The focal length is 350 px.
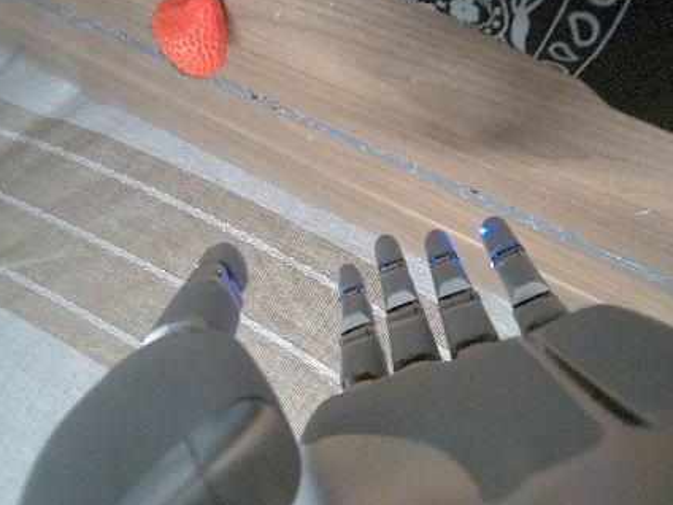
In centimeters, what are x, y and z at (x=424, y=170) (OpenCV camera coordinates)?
(7.1, -6.0, 28.5)

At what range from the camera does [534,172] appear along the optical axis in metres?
0.21

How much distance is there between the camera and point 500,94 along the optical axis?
173mm

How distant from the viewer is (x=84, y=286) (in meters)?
0.62

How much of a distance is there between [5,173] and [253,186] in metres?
0.50

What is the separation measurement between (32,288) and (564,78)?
80.8cm

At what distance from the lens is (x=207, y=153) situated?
2.100ft

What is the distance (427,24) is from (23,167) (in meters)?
0.84

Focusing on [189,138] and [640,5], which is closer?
[640,5]

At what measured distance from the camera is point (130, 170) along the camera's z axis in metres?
0.66

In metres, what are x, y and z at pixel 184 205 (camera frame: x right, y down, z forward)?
(-0.262, -0.073, 0.628)

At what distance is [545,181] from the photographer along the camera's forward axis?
0.21m

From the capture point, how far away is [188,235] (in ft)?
2.02

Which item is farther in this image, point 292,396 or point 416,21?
point 292,396

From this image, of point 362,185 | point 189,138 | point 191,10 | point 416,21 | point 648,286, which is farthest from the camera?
point 189,138

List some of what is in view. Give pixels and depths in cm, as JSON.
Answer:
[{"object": "strawberry", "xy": [189, 30], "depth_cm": 22.6}]

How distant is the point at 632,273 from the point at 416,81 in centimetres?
21.7

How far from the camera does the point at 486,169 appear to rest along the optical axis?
0.779ft
